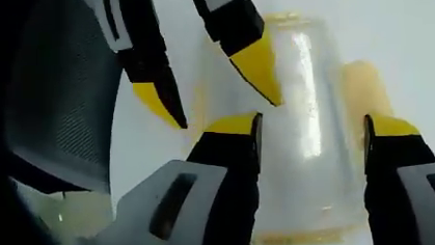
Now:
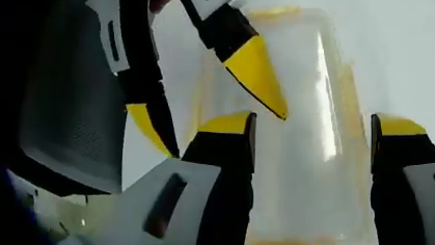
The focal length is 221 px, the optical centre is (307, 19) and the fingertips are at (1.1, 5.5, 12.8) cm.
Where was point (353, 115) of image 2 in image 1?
[346, 116]
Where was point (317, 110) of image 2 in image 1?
[312, 111]
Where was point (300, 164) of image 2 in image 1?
[295, 161]
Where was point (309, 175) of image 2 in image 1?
[303, 172]
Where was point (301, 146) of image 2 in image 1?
[296, 144]
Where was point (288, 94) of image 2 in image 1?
[284, 95]
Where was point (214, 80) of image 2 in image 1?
[217, 77]
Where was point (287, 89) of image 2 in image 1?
[283, 90]
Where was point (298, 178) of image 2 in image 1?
[293, 175]
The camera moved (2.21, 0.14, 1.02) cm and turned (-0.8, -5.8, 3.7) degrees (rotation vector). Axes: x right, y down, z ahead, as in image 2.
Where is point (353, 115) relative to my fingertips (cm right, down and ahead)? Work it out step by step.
Match in image 1: (346, 116)
Lens distortion: large, but it mostly cancels out here
Corrected for the turn = (346, 116) rotated by (0.8, 5.8, -3.7) degrees = (376, 111)
Shift in x = 376 - 353 = 23 px
Pixels from centre = 376 - 307 = 69 px
Depth = (focal length * move right - pixels from centre * move ahead) / shift = (221 * 2.21 - 69 * 1.02) / 23 = (488.41 - 70.38) / 23 = 418.03 / 23 = 18.2 cm
Right of the camera: about 4.2 cm
Down from the camera: about 8.7 cm
Offset = (right, down, depth) - fingertips = (4.2, 8.7, 18.2) - (1.1, 5.5, 12.8) = (3.1, 3.2, 5.4) cm
Would the fingertips close on that exact spot? no
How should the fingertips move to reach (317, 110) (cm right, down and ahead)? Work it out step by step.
Match in image 1: (312, 111)
Lens distortion: small
Corrected for the turn = (312, 111) rotated by (0.8, 5.8, -3.7) degrees = (340, 107)
Shift in x = 340 - 317 = 23 px
Pixels from centre = 340 - 307 = 33 px
Depth = (focal length * move right - pixels from centre * move ahead) / shift = (221 * 2.21 - 33 * 1.02) / 23 = (488.41 - 33.66) / 23 = 454.75 / 23 = 19.8 cm
Right of the camera: about 0.9 cm
Down from the camera: about 8.7 cm
Offset = (right, down, depth) - fingertips = (0.9, 8.7, 19.8) - (1.1, 5.5, 12.8) = (-0.2, 3.2, 7.0) cm
Would the fingertips close on that exact spot? no
